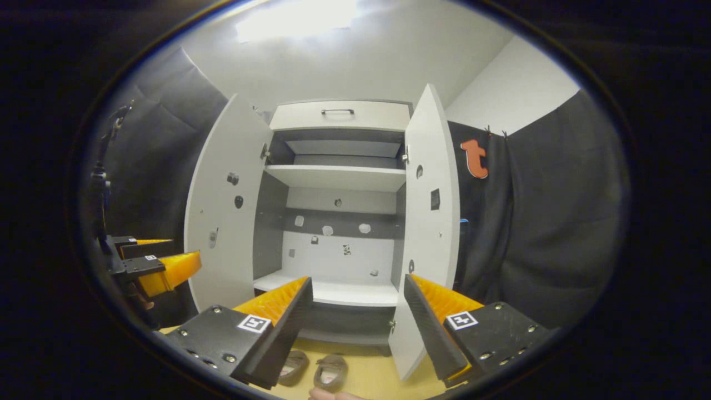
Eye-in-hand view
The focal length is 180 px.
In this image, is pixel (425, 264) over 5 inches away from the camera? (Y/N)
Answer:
Y
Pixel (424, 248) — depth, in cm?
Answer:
About 31.9 centimetres
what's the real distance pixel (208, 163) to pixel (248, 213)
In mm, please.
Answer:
About 223 millimetres
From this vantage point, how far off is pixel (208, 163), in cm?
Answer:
About 27.2 centimetres
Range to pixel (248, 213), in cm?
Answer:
About 45.2 centimetres
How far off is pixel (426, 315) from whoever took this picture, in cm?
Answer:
About 8.3 centimetres
